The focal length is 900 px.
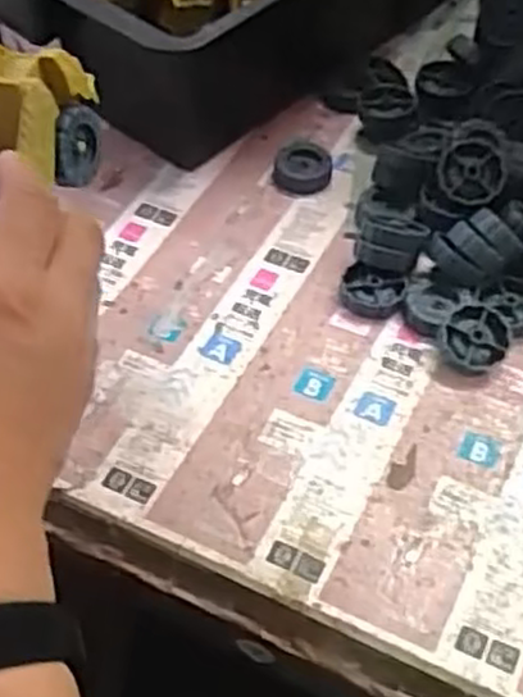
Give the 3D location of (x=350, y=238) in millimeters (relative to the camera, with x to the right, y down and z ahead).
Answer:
(56, -68, 588)

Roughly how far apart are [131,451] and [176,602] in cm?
8.4

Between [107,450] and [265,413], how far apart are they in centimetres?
8.9

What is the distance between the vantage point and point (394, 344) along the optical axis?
52.7 cm

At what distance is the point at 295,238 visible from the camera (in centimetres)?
59.0

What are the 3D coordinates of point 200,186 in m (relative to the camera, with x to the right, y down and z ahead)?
(-0.042, -0.109, 0.621)

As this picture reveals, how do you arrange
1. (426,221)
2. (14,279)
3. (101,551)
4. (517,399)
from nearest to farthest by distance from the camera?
1. (14,279)
2. (101,551)
3. (517,399)
4. (426,221)

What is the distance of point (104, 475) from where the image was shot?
46.1 cm

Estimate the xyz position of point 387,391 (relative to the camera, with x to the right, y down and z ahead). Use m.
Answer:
(0.070, 0.025, 0.504)

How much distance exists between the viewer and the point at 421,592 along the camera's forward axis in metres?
0.42

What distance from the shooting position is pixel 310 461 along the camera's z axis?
46.9 cm

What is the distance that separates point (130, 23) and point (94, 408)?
0.24 meters

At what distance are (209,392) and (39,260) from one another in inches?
7.58

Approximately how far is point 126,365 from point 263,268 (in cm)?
11.4

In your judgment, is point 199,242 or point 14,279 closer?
point 14,279

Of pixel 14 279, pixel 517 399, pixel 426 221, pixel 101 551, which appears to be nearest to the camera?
pixel 14 279

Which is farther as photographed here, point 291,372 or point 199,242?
point 199,242

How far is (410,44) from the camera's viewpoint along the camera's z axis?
74.5cm

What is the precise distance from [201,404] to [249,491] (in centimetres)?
6.2

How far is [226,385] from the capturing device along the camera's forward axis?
505 mm

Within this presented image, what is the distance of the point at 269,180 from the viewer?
62.6 cm

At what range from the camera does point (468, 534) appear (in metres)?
0.44

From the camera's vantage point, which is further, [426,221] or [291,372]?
[426,221]
